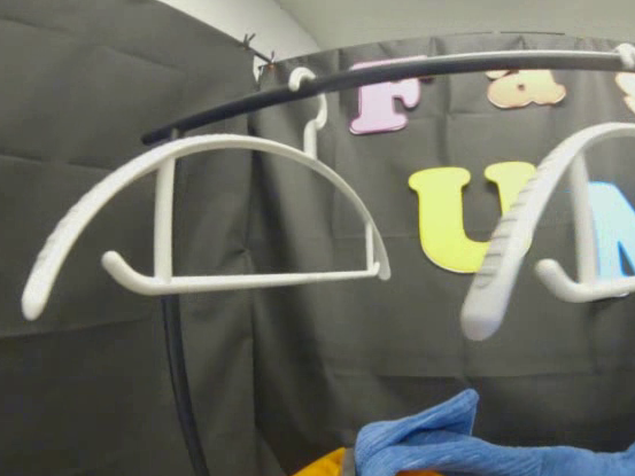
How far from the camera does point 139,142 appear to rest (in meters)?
0.882

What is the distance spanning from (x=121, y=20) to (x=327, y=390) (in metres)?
1.374

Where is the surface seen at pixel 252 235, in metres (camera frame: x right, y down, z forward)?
(-0.202, -0.009, 1.119)

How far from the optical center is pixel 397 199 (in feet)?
3.017

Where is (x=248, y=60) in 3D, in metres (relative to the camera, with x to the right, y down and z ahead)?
(-0.288, -0.801, 1.285)

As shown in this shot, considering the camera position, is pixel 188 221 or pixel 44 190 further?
pixel 188 221

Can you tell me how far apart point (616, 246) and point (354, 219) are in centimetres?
66.4

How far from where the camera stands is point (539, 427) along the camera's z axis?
0.599 m

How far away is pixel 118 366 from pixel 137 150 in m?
0.621

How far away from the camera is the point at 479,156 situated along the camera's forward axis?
83.6 cm

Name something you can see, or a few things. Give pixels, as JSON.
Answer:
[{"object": "dark rail", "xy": [492, 64]}]

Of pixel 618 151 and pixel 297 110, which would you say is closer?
pixel 618 151

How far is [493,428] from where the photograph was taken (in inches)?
25.68

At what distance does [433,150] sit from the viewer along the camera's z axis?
90.4 centimetres

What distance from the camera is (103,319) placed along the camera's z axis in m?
0.742

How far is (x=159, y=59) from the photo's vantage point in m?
0.933

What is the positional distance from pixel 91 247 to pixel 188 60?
750mm

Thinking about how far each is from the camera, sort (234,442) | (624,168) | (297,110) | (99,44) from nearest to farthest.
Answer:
(624,168), (99,44), (234,442), (297,110)
